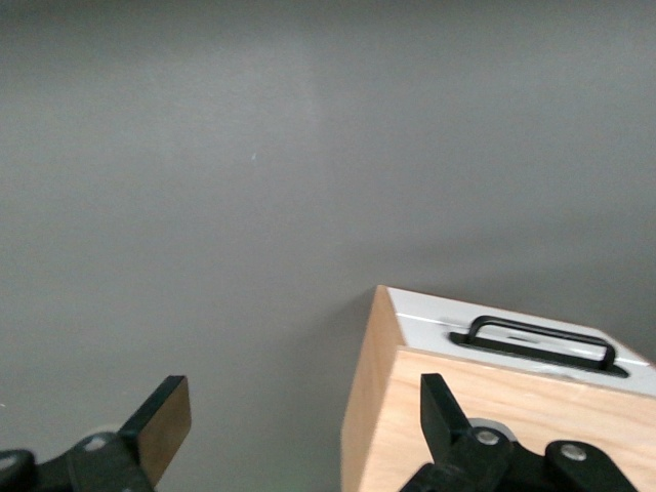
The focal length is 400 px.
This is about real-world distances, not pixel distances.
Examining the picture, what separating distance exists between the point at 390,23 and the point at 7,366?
774mm

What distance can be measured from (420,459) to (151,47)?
1.964ft

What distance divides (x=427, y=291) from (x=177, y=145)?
414mm

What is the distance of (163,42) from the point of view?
0.52 m

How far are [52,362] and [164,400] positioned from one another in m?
0.65

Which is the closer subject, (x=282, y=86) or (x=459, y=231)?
(x=282, y=86)

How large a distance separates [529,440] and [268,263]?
38.9cm

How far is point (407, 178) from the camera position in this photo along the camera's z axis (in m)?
0.55

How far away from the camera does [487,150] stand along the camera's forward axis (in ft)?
1.78

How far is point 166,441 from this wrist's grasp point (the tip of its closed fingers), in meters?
0.06

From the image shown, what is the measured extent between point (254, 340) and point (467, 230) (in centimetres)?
35.9

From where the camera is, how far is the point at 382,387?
16.07 inches

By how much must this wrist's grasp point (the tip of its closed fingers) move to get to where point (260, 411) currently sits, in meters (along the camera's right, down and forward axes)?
(-0.104, 0.199, 0.477)

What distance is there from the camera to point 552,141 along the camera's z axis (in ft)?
1.76

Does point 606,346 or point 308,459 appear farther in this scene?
point 308,459

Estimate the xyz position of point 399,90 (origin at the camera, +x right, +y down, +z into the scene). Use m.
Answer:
(0.091, -0.213, 0.527)

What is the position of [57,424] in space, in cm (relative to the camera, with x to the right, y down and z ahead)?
(-45.5, 29.0, 65.5)

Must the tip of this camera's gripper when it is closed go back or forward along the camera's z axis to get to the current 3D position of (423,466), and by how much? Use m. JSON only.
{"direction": "back", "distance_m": 0.077}

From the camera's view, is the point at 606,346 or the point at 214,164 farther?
the point at 214,164

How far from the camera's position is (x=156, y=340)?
617mm

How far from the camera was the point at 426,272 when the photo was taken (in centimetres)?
58.3

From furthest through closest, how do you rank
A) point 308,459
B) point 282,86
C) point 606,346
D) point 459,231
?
point 308,459
point 459,231
point 282,86
point 606,346

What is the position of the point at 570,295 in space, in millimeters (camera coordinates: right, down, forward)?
(355, 67, 586)

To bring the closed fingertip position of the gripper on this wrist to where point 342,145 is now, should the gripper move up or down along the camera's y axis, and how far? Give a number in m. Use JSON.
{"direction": "up", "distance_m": 0.207}

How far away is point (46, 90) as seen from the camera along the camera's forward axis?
21.08 inches

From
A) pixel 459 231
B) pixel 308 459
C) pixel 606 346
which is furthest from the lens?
pixel 308 459

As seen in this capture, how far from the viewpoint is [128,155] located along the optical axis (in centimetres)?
55.3
